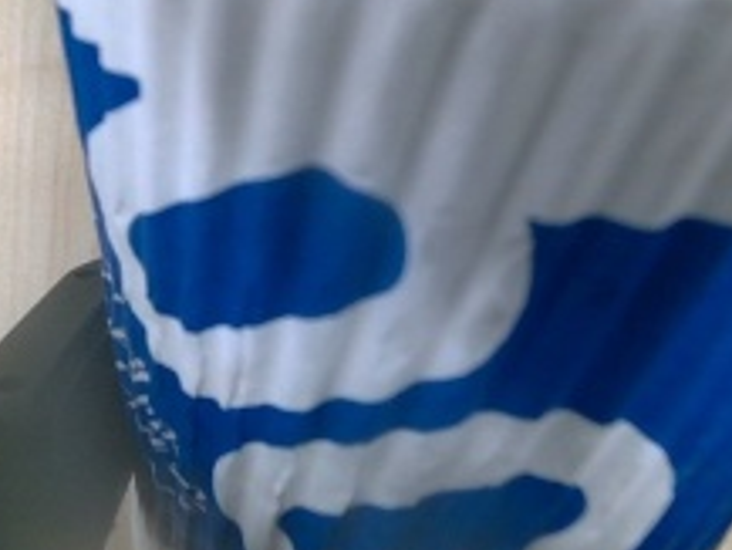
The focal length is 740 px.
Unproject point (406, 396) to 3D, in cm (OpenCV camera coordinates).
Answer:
(0.3, 0.8, 5.2)

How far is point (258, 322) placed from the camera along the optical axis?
0.051m

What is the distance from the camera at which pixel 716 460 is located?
5.8 centimetres

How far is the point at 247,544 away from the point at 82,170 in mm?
136

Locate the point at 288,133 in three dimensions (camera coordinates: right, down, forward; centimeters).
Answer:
(-0.5, -0.8, 4.2)

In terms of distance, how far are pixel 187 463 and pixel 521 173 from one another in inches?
1.55

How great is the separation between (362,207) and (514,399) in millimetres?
18

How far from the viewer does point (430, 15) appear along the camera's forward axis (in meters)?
0.037

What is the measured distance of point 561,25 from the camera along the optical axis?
3.7cm

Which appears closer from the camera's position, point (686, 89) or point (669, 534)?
point (686, 89)

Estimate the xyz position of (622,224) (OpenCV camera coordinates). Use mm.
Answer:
(15, -3, 44)

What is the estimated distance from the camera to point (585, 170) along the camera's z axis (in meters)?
0.042

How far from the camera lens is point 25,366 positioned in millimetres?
71

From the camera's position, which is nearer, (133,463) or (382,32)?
(382,32)

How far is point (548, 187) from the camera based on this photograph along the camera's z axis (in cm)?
4.2

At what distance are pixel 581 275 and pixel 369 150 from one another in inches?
0.61

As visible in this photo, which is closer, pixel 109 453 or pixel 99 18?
pixel 99 18

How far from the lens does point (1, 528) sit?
68 mm

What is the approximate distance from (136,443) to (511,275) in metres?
0.045

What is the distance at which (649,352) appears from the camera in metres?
0.049
